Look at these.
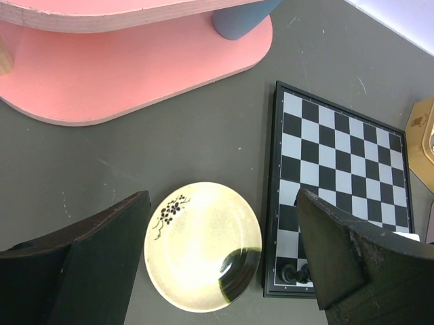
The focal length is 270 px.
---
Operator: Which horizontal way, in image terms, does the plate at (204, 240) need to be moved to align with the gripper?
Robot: right
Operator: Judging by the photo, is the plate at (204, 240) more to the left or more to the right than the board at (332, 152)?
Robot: left
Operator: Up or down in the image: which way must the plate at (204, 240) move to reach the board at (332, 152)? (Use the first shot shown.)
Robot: up
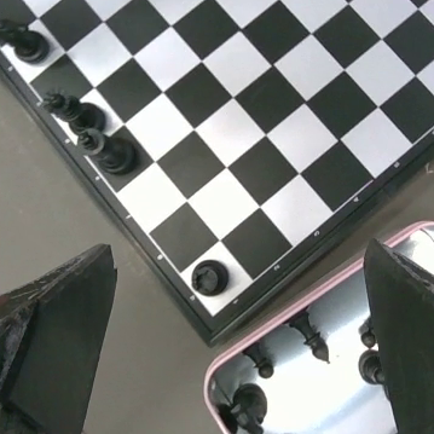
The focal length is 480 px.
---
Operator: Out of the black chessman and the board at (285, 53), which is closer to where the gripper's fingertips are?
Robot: board
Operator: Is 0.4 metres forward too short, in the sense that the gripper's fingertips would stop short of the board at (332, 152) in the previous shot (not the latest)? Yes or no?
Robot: no
